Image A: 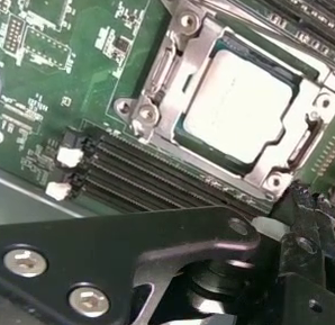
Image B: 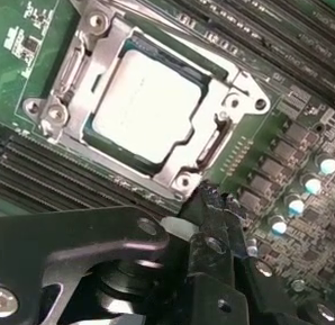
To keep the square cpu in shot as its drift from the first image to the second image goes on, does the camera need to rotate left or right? Left.
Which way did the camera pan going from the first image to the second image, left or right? Right.
